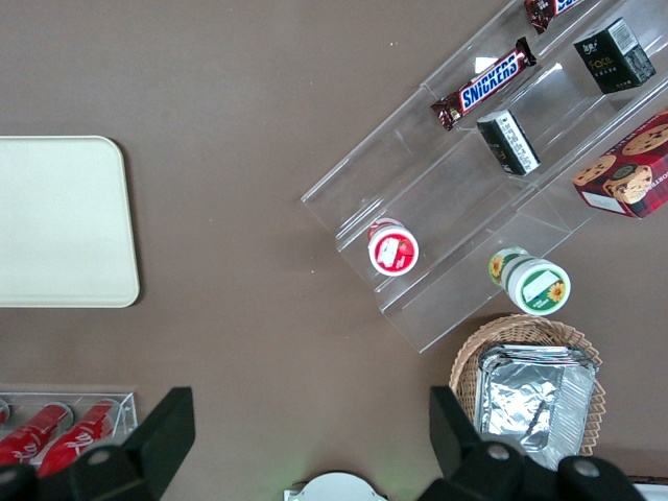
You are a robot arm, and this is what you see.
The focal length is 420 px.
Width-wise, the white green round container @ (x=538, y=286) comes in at 4.8 cm.
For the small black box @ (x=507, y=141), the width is 3.9 cm.
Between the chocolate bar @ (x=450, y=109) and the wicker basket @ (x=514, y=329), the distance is 33.8 cm.
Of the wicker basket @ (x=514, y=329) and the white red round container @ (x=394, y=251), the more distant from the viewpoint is the wicker basket.
